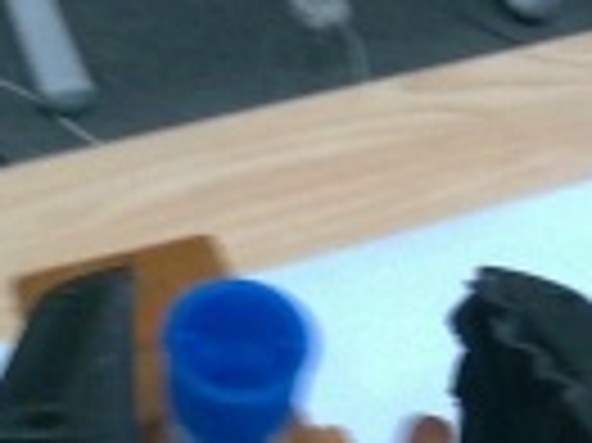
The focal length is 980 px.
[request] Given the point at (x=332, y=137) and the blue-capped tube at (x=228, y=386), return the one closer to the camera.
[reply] the blue-capped tube at (x=228, y=386)
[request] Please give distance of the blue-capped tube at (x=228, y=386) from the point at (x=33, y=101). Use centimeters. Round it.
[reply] approximately 135 cm
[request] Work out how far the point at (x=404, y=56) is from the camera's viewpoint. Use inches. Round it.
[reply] approximately 59 in
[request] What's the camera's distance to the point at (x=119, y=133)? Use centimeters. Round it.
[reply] approximately 133 cm
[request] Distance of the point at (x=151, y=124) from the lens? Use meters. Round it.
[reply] approximately 1.35 m
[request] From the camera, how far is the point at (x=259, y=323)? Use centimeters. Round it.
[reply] approximately 10 cm
